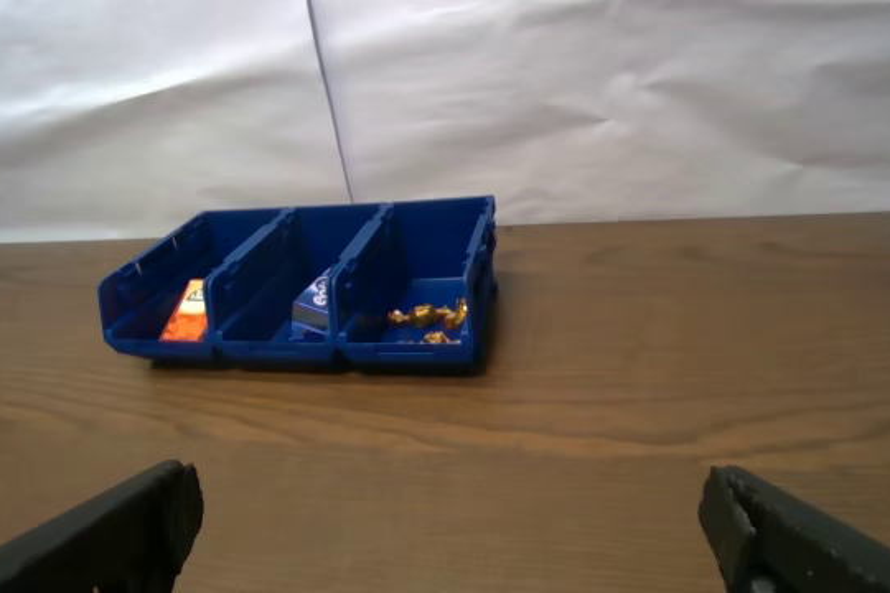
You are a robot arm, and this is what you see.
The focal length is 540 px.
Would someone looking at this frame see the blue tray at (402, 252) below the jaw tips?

No.

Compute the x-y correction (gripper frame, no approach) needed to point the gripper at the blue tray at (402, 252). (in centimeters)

It's 5.7 cm to the left and 12.1 cm down in the gripper's frame.

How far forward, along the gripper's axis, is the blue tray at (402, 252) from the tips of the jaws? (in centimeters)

About 38.2 cm along the axis.

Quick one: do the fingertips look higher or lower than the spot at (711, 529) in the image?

In the image, the fingertips appear higher than the spot at (711, 529).

